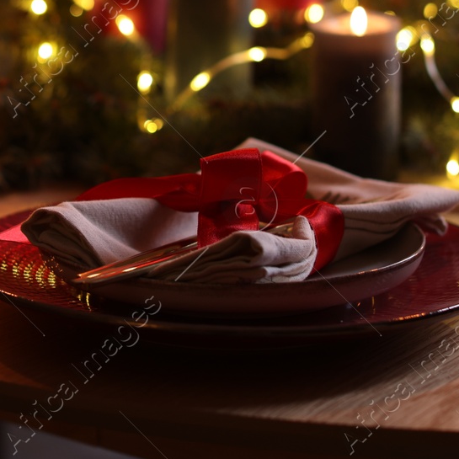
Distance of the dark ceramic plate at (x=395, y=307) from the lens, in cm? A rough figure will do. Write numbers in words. One hundred four centimetres.
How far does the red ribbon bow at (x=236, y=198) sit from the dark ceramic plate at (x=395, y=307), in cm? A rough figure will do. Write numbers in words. Eleven centimetres.
